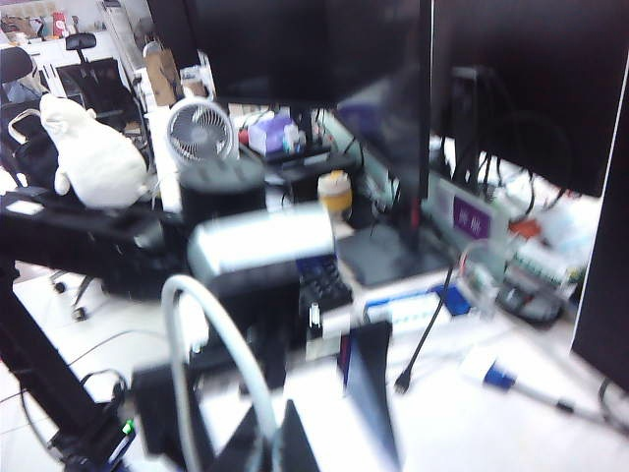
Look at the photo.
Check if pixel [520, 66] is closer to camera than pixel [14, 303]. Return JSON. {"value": false}
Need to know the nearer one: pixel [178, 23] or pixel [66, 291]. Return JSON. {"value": "pixel [66, 291]"}
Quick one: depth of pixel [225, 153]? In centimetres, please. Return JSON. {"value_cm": 141.5}
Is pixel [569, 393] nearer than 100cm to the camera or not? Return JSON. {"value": true}
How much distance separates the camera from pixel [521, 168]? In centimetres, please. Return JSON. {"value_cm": 89.8}
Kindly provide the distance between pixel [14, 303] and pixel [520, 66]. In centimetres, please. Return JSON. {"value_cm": 86.0}
